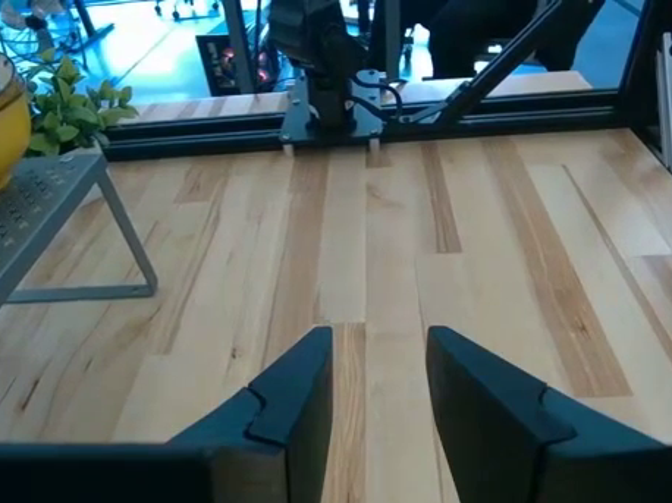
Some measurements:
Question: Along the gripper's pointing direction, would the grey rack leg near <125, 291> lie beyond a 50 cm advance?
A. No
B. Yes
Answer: A. No

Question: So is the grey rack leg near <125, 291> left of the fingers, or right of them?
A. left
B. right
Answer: A. left

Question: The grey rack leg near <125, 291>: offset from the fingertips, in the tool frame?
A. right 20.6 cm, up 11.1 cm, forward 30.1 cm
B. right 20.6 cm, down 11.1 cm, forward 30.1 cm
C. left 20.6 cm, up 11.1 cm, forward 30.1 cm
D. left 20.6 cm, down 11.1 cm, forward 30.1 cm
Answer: D. left 20.6 cm, down 11.1 cm, forward 30.1 cm

